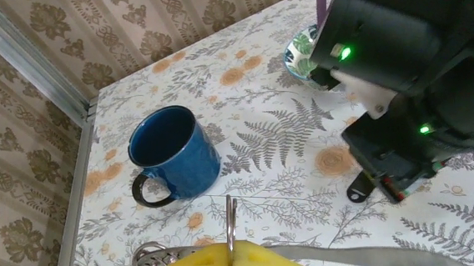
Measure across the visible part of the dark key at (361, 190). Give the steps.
Physical size ≈ 2.0 cm
Edge pixels: (351, 182), (368, 195)
Size in pixels = √((368 - 351)² + (195 - 182)²) = 21 px
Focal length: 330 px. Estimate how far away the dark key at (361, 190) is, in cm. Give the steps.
Depth = focal length · physical size / size in pixels = 330 · 2.0 / 21 = 31.4 cm
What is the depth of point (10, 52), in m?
0.577
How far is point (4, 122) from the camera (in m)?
0.519
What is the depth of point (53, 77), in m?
0.647
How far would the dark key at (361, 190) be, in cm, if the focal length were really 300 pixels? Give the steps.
Depth = focal length · physical size / size in pixels = 300 · 2.0 / 21 = 28.6 cm
